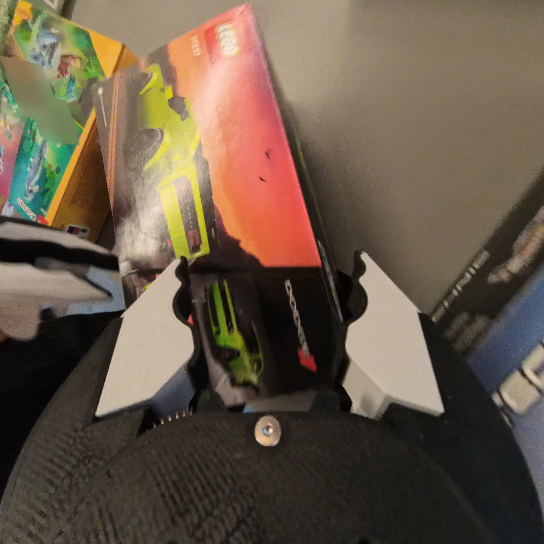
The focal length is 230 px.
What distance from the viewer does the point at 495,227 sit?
17.8 cm

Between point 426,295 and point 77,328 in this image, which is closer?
point 426,295

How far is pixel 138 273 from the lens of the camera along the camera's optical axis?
0.16m

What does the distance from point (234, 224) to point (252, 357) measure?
3.24 inches

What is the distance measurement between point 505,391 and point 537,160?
0.18 metres

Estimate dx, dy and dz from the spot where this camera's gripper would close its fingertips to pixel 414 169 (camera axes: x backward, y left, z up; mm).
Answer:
(-46, -126, 77)

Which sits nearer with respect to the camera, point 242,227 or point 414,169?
point 242,227

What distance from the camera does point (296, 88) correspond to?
240mm

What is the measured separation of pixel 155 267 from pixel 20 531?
135 mm

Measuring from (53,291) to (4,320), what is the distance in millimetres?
50

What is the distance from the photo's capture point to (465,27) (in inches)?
7.36

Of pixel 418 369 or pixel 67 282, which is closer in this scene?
pixel 418 369

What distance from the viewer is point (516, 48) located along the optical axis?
0.574 feet

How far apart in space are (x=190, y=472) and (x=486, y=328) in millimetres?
138

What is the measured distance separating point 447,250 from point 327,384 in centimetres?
15.5

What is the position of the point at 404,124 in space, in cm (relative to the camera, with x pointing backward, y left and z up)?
(-20.3, -11.7, 13.1)

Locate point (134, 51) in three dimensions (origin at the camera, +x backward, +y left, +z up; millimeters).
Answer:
(-332, 200, 321)

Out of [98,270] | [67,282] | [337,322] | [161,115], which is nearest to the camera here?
[337,322]

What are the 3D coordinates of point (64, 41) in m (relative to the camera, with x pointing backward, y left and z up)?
(-0.291, 0.265, 0.294)

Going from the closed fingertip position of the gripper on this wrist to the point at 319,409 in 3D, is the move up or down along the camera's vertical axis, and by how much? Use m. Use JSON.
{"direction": "down", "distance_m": 0.047}

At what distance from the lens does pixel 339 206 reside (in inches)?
8.77

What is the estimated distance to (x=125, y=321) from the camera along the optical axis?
0.275ft

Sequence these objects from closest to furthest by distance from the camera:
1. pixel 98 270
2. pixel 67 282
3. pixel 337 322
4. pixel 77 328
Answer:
pixel 337 322
pixel 67 282
pixel 77 328
pixel 98 270

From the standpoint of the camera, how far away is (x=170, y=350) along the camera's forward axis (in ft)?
0.24

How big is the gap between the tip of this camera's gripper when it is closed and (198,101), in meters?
0.12

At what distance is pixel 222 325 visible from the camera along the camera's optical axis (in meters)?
0.14

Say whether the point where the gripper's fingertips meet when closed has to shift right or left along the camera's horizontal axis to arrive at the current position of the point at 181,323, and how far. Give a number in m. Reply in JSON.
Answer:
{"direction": "left", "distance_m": 0.031}
